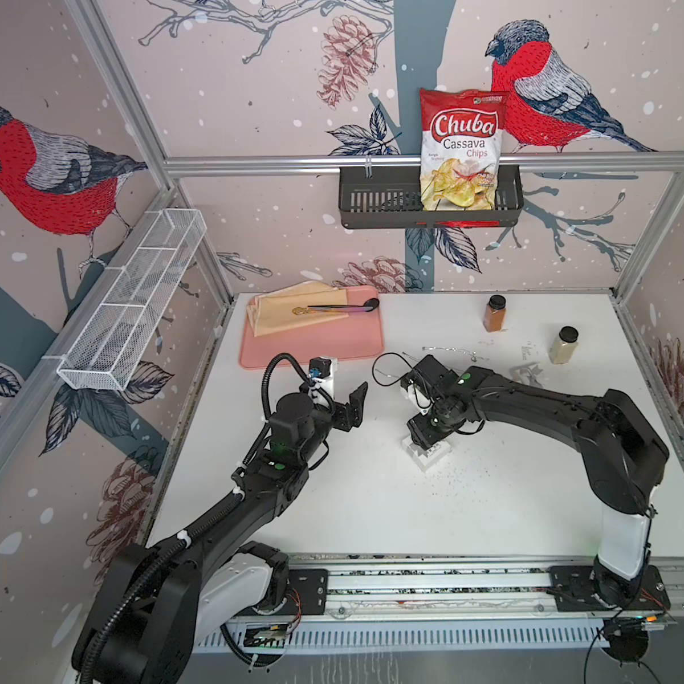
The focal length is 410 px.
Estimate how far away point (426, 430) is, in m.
0.803
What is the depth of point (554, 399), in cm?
56.6
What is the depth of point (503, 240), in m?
1.150
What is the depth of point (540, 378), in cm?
100.2
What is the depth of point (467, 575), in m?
0.777
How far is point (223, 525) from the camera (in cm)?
50.2
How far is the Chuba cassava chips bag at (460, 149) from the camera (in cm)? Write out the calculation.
Edges: (421, 149), (500, 149)
Physical size ≈ 16.4 cm
Size in pixels = 500 − 421 = 79 px
Distance from the camera = focal length × physical size / size in pixels = 410 × 16.4 / 79 = 85.1 cm
